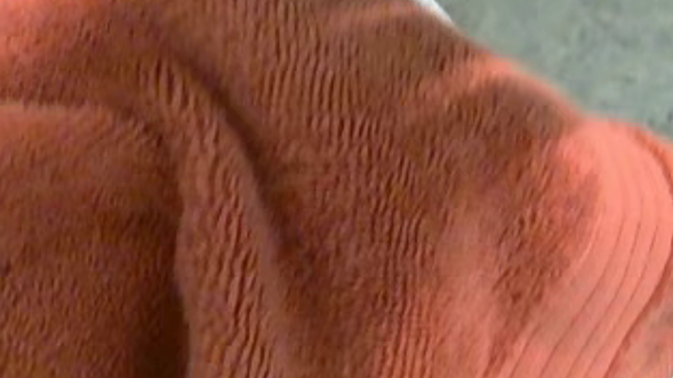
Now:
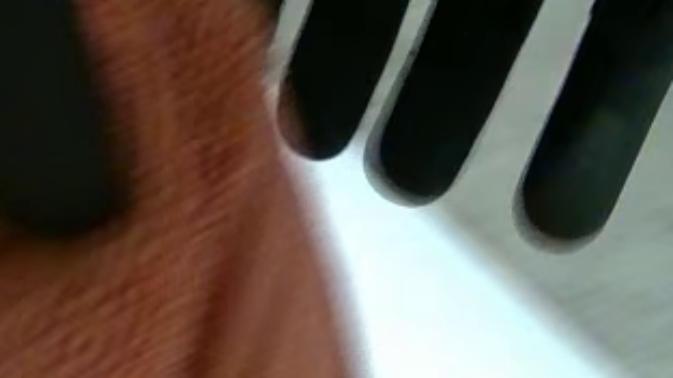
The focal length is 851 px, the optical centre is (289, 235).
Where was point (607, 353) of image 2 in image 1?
out of view
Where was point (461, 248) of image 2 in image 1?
out of view
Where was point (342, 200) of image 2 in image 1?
hidden
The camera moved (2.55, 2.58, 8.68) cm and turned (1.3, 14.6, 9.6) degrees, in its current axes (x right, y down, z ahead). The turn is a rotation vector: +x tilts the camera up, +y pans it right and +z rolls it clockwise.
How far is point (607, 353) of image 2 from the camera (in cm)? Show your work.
Match in image 1: out of view, so can't triangulate
Estimated depth ≈ 56.7 cm
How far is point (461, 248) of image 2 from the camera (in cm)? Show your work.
Match in image 1: out of view, so can't triangulate
Estimated depth ≈ 58.1 cm
